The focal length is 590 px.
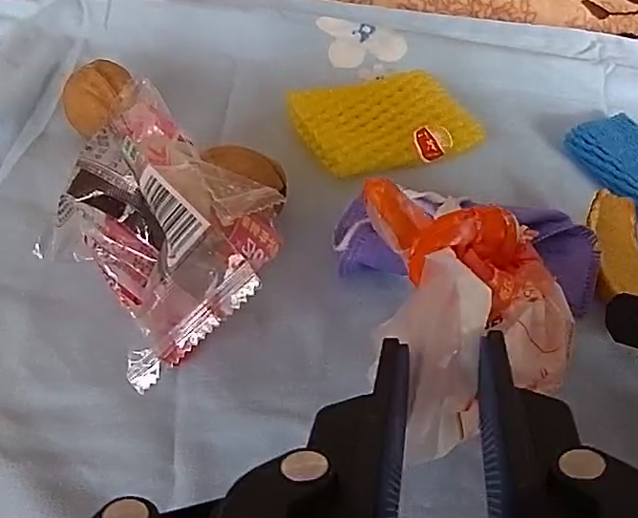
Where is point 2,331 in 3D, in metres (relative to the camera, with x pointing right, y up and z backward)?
(-0.110, -0.027, -0.181)

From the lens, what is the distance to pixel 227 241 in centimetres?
16.2

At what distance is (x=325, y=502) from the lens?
3.05 inches

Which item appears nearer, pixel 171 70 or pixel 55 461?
pixel 55 461

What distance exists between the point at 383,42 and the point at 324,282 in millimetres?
152

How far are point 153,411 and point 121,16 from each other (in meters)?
0.205

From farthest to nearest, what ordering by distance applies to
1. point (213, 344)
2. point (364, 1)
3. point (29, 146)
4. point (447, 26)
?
point (364, 1)
point (447, 26)
point (29, 146)
point (213, 344)

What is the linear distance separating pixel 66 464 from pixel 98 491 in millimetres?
13

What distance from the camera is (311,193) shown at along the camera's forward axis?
234 mm

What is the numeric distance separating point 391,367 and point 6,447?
0.128m

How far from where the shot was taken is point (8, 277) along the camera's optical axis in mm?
193

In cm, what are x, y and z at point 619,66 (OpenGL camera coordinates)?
(18.2, 11.8, -31.3)

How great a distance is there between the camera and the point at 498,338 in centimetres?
11.3

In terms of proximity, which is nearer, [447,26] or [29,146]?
[29,146]

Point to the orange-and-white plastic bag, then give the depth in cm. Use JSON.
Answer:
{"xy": [488, 279], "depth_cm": 13.4}

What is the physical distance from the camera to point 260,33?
28.6 cm

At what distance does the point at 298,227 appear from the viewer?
0.223 m

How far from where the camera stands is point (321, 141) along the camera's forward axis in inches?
9.19
